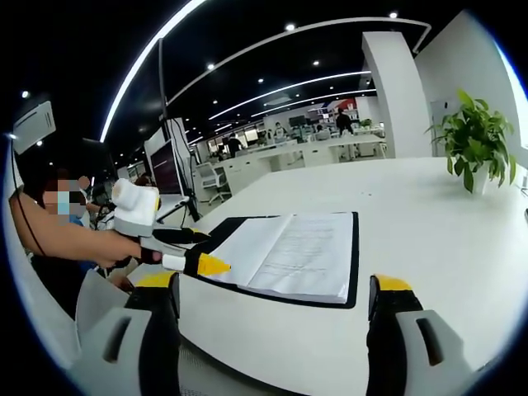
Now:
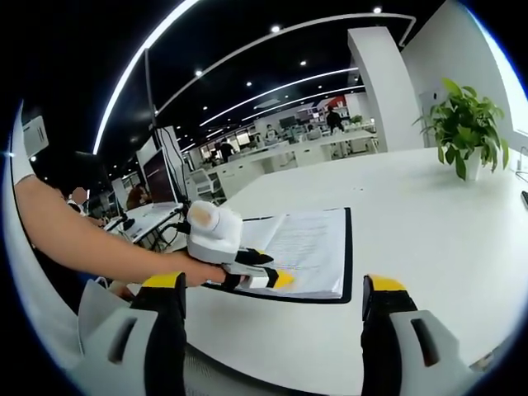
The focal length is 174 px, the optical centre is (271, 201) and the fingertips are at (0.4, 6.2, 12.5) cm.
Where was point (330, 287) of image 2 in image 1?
[336, 292]
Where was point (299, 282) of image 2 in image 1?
[304, 284]
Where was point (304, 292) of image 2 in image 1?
[310, 294]
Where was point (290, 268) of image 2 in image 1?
[296, 269]
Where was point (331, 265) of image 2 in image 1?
[337, 269]
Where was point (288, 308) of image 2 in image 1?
[292, 310]
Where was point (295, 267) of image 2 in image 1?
[301, 269]
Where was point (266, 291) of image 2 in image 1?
[269, 291]
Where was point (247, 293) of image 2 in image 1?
[250, 292]
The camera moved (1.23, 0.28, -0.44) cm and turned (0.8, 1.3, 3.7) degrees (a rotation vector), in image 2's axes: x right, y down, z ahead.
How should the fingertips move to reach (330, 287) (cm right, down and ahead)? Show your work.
Match in image 1: (336, 292)
Lens distortion: too large to triangulate
Depth by eye ≈ 24.1 cm
Right of the camera ≈ 9.4 cm
Down from the camera ≈ 13.7 cm
Offset = (right, down, depth) − fingertips = (9.4, 13.7, 24.1) − (0.4, 6.2, 12.5) = (9.0, 7.5, 11.6) cm
Would closing now pinch that exact spot? no
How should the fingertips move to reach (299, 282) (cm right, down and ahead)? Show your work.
Match in image 1: (304, 284)
Lens distortion: small
With the camera's turn undone = (304, 284) rotated by (-0.8, -1.3, -3.7) degrees = (306, 284)
Shift in x = 306 − 299 = 7 px, too small to triangulate
Depth by eye ≈ 27.9 cm
Right of the camera ≈ 4.9 cm
Down from the camera ≈ 14.2 cm
Offset = (right, down, depth) − fingertips = (4.9, 14.2, 27.9) − (0.4, 6.2, 12.5) = (4.5, 8.0, 15.4) cm
Would closing now pinch that exact spot? no
